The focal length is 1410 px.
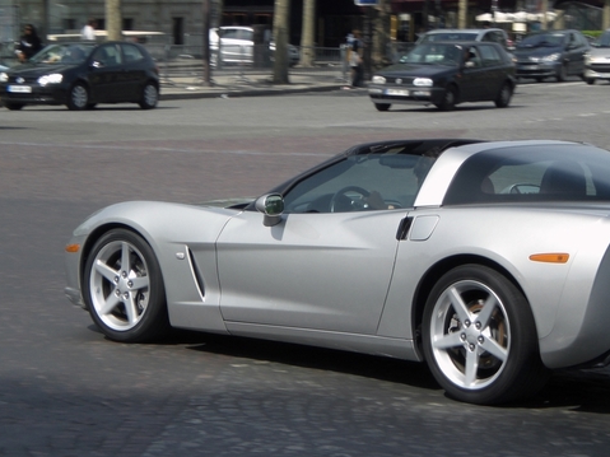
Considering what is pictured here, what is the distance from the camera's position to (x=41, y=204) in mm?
13607

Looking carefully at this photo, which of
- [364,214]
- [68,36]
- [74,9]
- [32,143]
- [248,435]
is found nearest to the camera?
[248,435]

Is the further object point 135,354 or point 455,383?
point 135,354

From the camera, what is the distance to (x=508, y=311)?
19.2 feet

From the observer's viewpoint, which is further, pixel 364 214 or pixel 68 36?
pixel 68 36

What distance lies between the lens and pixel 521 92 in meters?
41.5

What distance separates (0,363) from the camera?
6851 mm

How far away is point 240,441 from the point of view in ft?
17.7

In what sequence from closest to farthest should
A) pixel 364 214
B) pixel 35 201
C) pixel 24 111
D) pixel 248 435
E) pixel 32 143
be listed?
pixel 248 435 < pixel 364 214 < pixel 35 201 < pixel 32 143 < pixel 24 111

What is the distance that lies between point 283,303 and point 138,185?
343 inches

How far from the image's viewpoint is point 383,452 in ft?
17.2

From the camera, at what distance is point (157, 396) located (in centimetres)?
620

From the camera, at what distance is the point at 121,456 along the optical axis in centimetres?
515

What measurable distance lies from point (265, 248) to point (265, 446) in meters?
1.69

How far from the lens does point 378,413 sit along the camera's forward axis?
5947mm

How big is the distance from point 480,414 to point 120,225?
2481mm

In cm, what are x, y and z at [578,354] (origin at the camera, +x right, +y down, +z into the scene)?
(111, 51, 571)

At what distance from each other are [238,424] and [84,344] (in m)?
1.99

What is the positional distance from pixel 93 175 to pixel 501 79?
18.4 m

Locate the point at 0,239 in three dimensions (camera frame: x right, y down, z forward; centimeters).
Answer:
(-243, 9, 1128)

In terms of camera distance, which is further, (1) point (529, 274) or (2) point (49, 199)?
(2) point (49, 199)

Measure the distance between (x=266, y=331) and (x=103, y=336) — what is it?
4.00ft

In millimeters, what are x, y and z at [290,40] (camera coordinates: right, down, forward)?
(-790, -10634, 79820)
